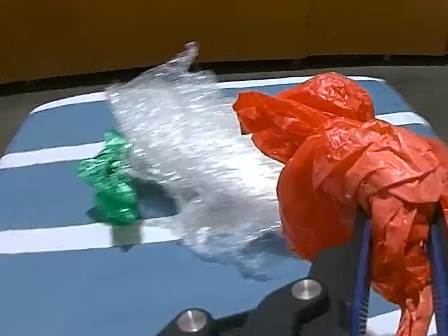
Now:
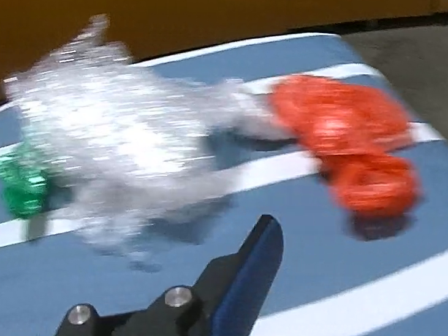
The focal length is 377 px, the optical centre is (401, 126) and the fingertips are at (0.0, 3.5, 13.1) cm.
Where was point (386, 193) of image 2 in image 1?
out of view
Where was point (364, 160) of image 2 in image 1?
[441, 199]
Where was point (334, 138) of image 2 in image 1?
[416, 179]
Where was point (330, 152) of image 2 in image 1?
[414, 191]
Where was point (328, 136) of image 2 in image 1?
[413, 178]
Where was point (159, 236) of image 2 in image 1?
[268, 250]
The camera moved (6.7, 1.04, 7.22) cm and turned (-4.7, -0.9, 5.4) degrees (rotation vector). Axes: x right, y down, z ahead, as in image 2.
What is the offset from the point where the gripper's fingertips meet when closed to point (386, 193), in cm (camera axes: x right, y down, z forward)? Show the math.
In image 1: out of view, so can't triangulate
Depth by eye ~ 22.4 cm
Right of the camera = (x - centre x) * depth / focal length = (386 - 401) * 22.4 / 377 = -0.9 cm
Down from the camera = (y - centre y) * depth / focal length = (193 - 126) * 22.4 / 377 = 4.0 cm
Offset = (right, down, depth) - fingertips = (-0.9, 4.0, 22.4) - (0.0, 3.5, 13.1) = (-0.9, 0.5, 9.3) cm
Would closing now pinch that exact spot? no
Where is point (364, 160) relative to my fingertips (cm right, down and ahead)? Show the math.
In image 1: (441, 199)
Lens distortion: small
Without the rotation = (441, 199) rotated by (4.7, 0.9, -5.4) degrees = (452, 163)
Shift in x = 452 - 364 = 88 px
Pixels from centre = 452 - 401 = 51 px
Depth = (focal length * move right - pixels from centre * move ahead) / shift = (377 * 6.7 - 51 * 7.22) / 88 = (2525.9 - 368.22) / 88 = 2157.68 / 88 = 24.5 cm
Right of the camera = (x - centre x) * depth / focal length = (364 - 401) * 24.5 / 377 = -2.4 cm
Down from the camera = (y - centre y) * depth / focal length = (160 - 126) * 24.5 / 377 = 2.2 cm
Offset = (right, down, depth) - fingertips = (-2.4, 2.2, 24.5) - (0.0, 3.5, 13.1) = (-2.4, -1.3, 11.4) cm
Would closing now pinch that exact spot? no
